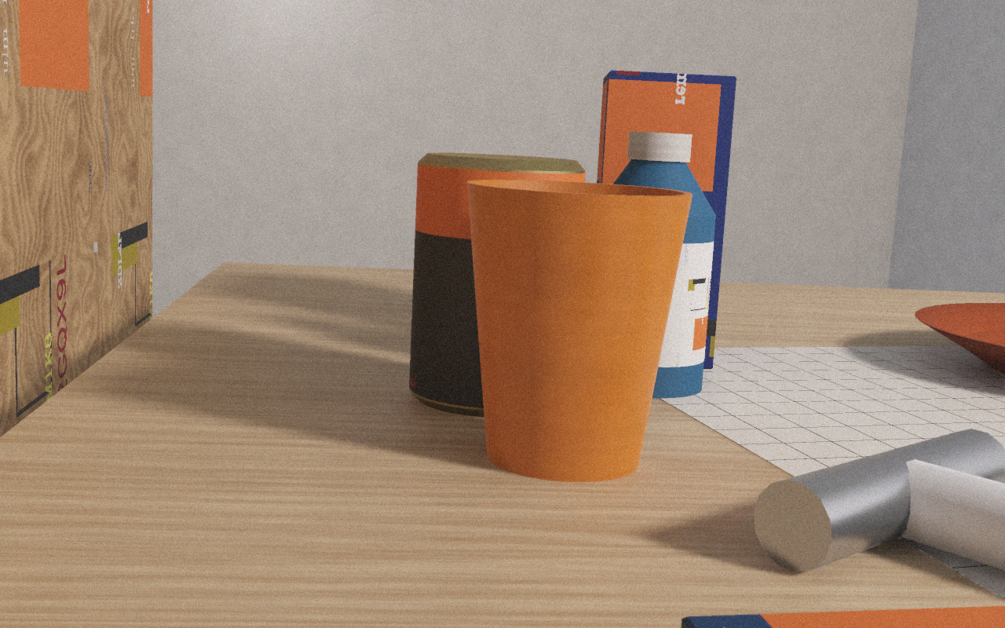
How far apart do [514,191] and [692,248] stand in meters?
0.171

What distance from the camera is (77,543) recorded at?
0.332 metres

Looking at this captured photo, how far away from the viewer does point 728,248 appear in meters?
4.027

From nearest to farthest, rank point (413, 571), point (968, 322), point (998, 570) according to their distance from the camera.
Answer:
point (413, 571) < point (998, 570) < point (968, 322)

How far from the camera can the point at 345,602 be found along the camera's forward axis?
301 mm

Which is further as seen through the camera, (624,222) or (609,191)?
(609,191)

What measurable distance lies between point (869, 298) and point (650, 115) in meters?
0.411

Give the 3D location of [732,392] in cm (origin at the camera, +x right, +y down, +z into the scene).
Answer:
(11.3, 3.8, 56.9)

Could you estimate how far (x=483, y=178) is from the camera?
47.8 cm

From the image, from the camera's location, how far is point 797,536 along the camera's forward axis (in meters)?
0.336

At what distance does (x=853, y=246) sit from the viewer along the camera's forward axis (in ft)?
13.803

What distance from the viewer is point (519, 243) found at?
0.396 m

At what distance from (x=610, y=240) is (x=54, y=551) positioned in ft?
0.645

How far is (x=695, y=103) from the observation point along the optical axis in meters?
0.599

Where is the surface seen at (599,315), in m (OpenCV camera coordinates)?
(0.033, 0.000, 0.397)

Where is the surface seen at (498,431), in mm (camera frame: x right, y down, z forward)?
(-2, 43, 422)

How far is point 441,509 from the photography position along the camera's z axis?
37.8cm

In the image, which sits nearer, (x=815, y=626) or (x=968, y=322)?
(x=815, y=626)

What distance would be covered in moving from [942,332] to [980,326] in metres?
0.102

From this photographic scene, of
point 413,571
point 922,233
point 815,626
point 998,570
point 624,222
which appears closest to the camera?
point 815,626

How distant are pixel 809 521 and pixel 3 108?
465 millimetres

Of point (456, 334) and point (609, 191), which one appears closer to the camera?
point (609, 191)
